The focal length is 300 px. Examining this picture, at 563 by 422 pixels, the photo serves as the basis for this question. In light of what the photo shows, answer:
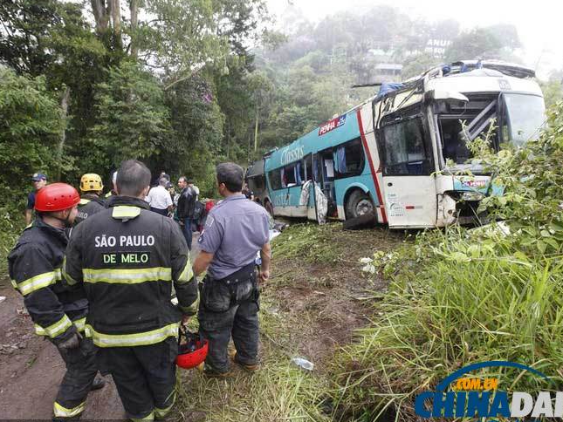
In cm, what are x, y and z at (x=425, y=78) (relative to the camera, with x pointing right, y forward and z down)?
(220, 472, -204)

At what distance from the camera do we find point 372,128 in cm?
576

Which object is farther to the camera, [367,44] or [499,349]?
[367,44]

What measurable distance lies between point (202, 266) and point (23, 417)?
167 cm

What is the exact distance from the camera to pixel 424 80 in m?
4.71

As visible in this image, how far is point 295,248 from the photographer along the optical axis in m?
5.49

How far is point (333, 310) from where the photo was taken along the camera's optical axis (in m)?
3.09

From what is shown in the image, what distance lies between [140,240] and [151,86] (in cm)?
1061

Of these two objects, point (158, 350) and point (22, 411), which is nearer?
point (158, 350)

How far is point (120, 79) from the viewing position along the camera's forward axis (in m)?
9.71

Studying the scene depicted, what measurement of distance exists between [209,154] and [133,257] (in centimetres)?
1443

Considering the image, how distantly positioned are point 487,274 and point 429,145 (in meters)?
3.16

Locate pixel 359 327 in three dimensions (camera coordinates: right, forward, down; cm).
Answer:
(69, 273, 106)

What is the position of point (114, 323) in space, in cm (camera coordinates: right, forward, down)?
(-89, 151, 60)

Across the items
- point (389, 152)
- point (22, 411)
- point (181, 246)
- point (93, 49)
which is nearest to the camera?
point (181, 246)

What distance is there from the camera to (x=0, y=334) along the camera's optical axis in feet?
9.70

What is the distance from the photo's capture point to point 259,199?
14015mm

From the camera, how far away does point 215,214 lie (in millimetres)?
1955

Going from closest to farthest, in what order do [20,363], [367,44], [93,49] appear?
[20,363]
[93,49]
[367,44]

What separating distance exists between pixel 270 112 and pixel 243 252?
92.7ft

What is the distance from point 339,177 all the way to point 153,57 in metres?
9.33

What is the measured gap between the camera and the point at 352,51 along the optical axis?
58.7m

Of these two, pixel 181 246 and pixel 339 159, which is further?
pixel 339 159
